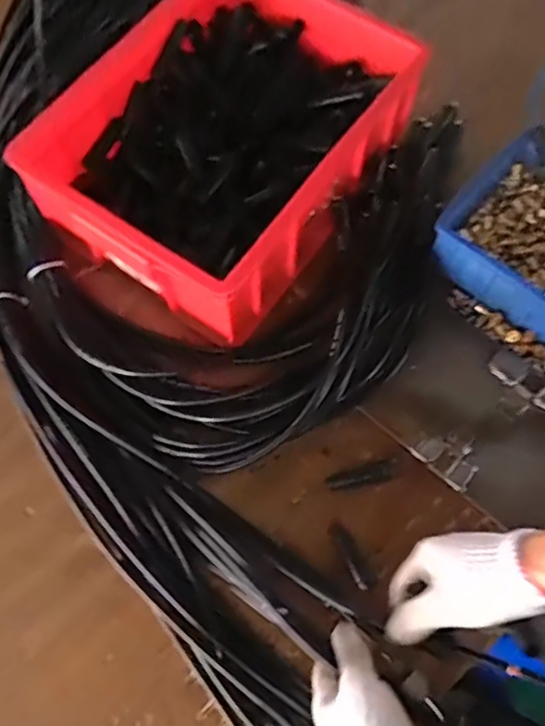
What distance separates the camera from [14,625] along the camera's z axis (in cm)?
59.4

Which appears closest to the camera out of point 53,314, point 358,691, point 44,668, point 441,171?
point 358,691

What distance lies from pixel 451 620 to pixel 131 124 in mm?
652

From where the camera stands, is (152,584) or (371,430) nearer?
(152,584)

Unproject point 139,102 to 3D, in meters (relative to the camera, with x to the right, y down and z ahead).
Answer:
(-0.163, -0.316, 0.765)

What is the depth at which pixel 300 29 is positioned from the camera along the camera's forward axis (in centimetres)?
80.0

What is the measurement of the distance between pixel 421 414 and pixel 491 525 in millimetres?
140

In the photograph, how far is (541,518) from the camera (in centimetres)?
65.0

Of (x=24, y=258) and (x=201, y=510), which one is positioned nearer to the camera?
(x=201, y=510)

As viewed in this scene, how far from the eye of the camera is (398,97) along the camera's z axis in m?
0.74

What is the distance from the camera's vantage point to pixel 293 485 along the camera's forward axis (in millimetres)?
658

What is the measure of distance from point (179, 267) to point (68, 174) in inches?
8.16

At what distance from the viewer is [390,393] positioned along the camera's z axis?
677mm

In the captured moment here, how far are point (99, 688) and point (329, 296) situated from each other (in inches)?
19.37

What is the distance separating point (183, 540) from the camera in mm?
605

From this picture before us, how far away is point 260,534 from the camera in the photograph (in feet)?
2.06

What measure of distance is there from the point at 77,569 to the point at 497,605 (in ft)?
1.37

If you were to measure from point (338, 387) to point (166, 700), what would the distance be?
14.55 inches

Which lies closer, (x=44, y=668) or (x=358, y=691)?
(x=358, y=691)

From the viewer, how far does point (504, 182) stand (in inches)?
30.21

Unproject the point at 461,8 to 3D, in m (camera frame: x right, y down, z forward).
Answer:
(0.353, -0.657, 1.189)

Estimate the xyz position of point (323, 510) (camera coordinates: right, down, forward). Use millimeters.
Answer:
(56, 162, 649)

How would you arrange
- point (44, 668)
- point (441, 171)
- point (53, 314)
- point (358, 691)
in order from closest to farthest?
point (358, 691), point (44, 668), point (53, 314), point (441, 171)
